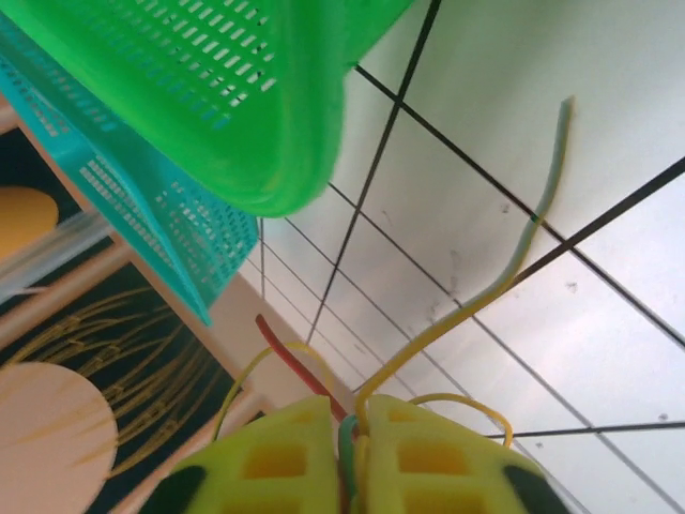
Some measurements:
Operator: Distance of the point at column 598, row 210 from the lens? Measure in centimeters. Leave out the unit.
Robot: 16.0
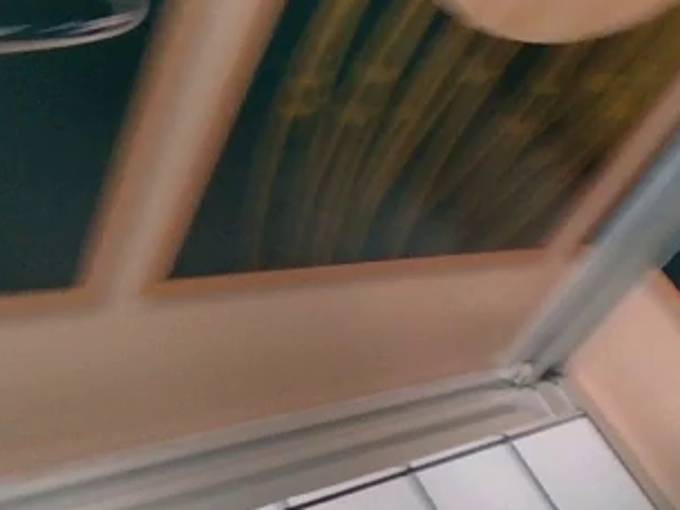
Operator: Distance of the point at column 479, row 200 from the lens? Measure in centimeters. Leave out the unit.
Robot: 55.5
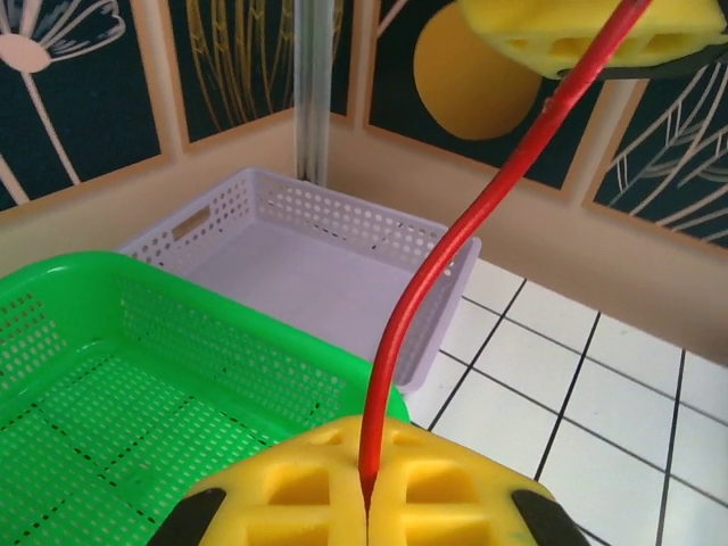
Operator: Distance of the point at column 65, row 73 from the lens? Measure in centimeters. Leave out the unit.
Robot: 43.5
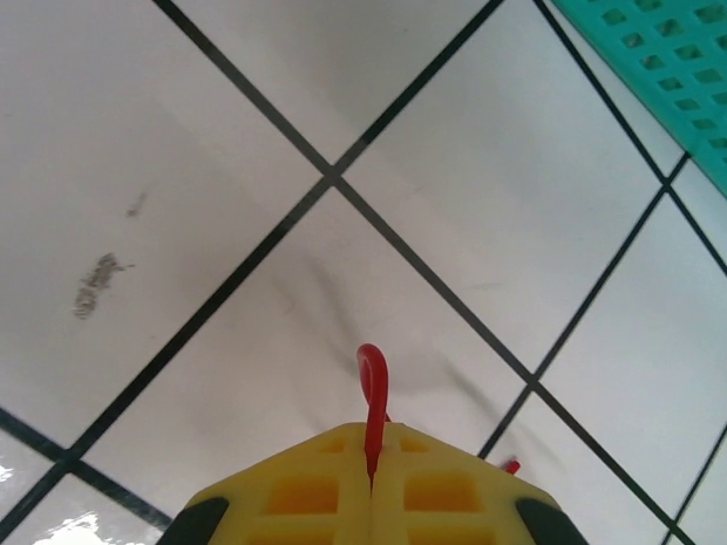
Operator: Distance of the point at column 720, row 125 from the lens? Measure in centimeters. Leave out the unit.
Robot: 15.9
